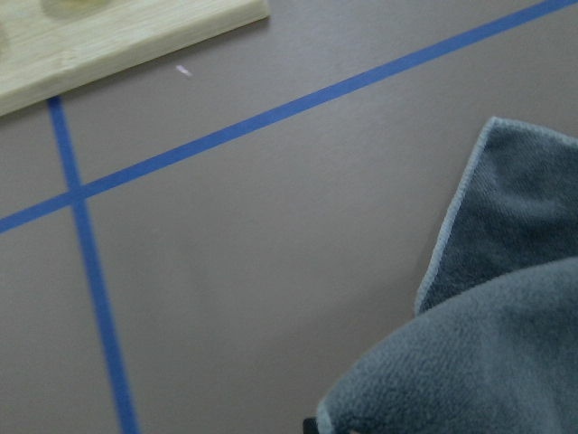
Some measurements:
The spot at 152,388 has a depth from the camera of 22.8 cm.
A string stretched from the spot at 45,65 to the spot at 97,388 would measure 21.6 cm.
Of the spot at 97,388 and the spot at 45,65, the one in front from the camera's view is the spot at 97,388.
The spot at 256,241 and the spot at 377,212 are 7.3 cm apart.
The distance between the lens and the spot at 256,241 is 24.6 cm.
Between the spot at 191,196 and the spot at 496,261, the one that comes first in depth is the spot at 496,261.
